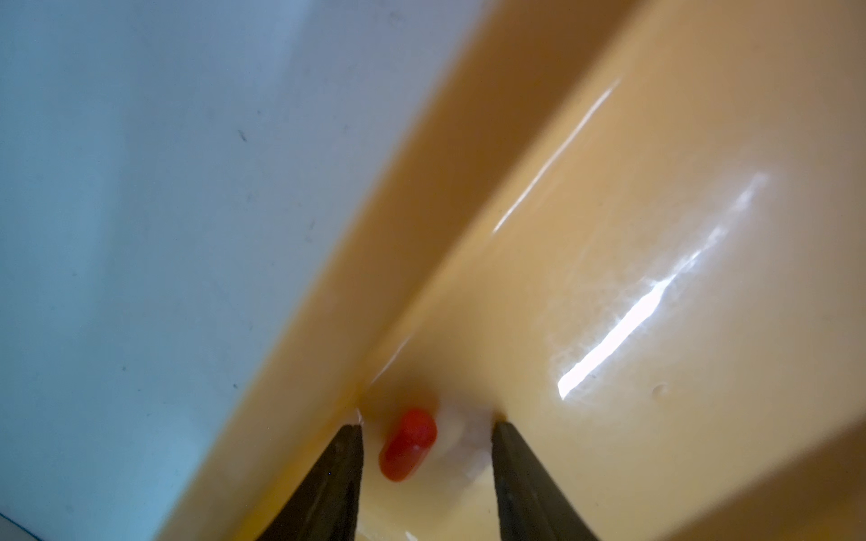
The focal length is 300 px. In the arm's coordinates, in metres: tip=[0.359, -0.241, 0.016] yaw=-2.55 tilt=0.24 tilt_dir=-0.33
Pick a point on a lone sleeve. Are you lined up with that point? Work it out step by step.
Lone sleeve: at (407, 451)
Going straight down, the gripper lands at: (428, 438)
Error right in the image ≈ -0.007 m
Error up in the image ≈ -0.003 m
Image right, in the arm's axes = (cos(yaw), sin(yaw)) = (cos(-2.55), sin(-2.55)) = (-0.830, -0.558)
Image up, in the arm's axes = (-sin(yaw), cos(yaw)) = (0.558, -0.830)
Move = error right × image right + error up × image up = -0.007 × (-0.830, -0.558) + (-0.003) × (0.558, -0.830) = (0.004, 0.006) m
New position = tip + move = (0.359, -0.241) + (0.004, 0.006) = (0.363, -0.235) m
Length of the move = √(0.004² + 0.006²) = 0.007 m
Lined up (within 0.02 m)? 0.007 < 0.02, so yes
